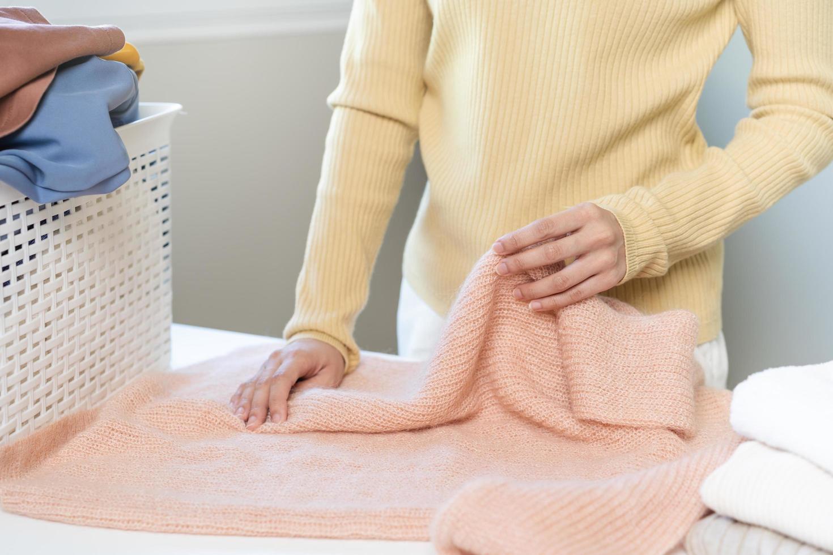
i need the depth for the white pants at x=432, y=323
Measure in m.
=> 1.28 m
